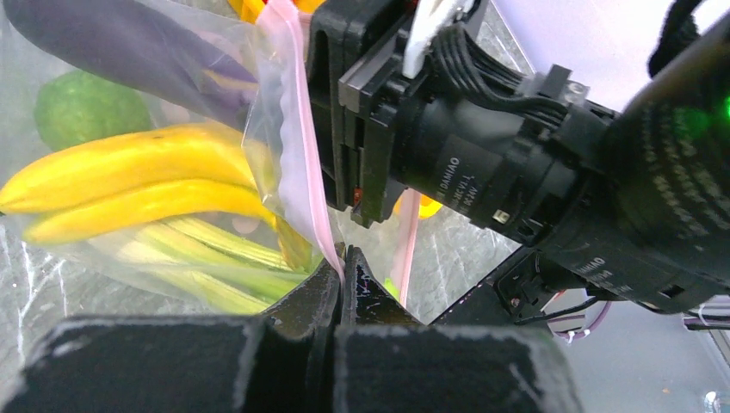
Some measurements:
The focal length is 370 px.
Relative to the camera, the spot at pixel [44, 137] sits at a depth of 330 millimetres.
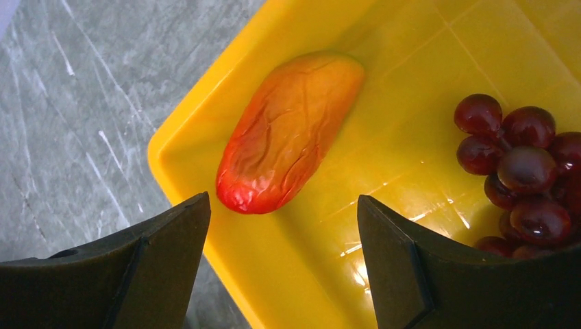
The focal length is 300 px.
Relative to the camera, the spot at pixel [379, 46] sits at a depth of 165 millimetres.
